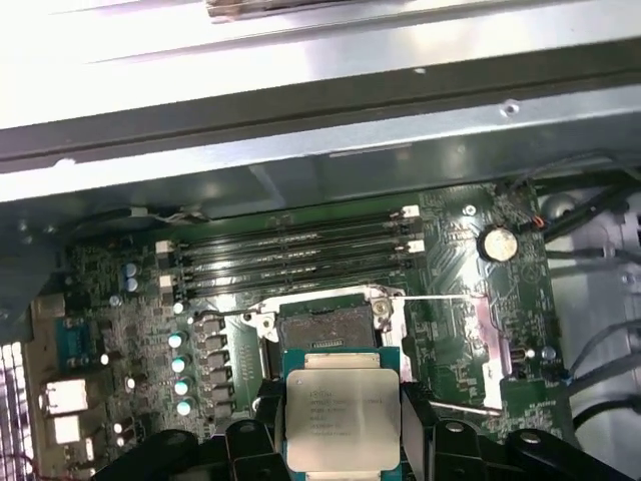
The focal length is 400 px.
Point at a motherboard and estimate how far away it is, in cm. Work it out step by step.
Location: (183, 315)
Opposite edges: (55, 342), (552, 307)
Apparent span = sqrt((552 - 55)**2 + (342 - 307)**2) = 498 px
Physical span ~ 30.9 cm
Distance = focal length * physical span / apparent span = 400 * 30.9 / 498 = 24.8 cm
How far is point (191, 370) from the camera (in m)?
0.25
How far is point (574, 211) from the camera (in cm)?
25.7
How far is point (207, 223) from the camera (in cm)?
25.2
